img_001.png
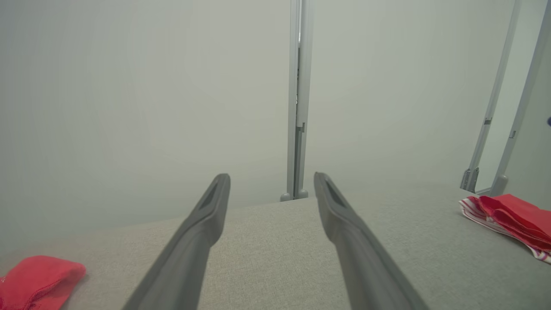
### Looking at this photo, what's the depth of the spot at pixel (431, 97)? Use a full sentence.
By my estimate, the spot at pixel (431, 97) is 0.862 meters from the camera.

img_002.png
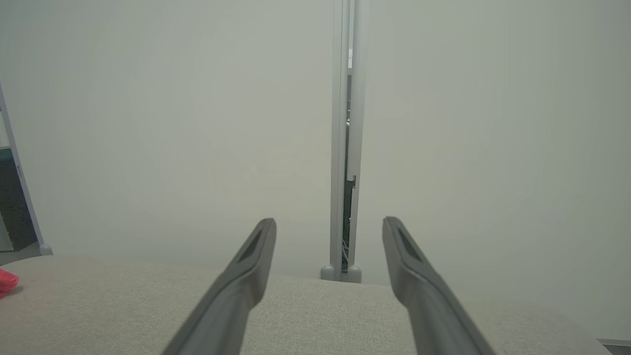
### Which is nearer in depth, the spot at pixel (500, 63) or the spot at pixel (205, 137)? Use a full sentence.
In the comparison between the spot at pixel (500, 63) and the spot at pixel (205, 137), the closer to the camera is the spot at pixel (500, 63).

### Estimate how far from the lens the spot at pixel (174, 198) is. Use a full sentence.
Looking through the camera, the spot at pixel (174, 198) is about 0.761 meters away.

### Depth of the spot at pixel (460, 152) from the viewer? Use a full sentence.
From the lens, the spot at pixel (460, 152) is about 0.620 meters away.

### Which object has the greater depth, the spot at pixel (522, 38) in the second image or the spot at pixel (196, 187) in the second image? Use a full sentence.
Seen from the camera, of the spot at pixel (522, 38) in the second image and the spot at pixel (196, 187) in the second image the further one is the spot at pixel (196, 187) in the second image.

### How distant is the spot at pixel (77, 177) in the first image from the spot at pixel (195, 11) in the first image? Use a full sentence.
The distance of the spot at pixel (195, 11) in the first image from the spot at pixel (77, 177) in the first image is about 0.553 meters.

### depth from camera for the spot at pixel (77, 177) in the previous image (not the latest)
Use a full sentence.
The distance between the lens and the spot at pixel (77, 177) in the previous image (not the latest) is 0.565 meters.

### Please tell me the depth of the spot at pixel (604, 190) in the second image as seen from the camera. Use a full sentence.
The photo places the spot at pixel (604, 190) in the second image at a depth of 0.571 meters.

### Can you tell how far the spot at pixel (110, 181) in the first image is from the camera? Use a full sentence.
The depth of the spot at pixel (110, 181) in the first image is 0.596 meters.

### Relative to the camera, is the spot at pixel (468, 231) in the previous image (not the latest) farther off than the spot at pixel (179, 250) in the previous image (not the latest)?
Yep

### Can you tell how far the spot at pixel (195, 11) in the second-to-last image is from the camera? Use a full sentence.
From where the picture was taken, the spot at pixel (195, 11) in the second-to-last image is about 0.538 meters away.

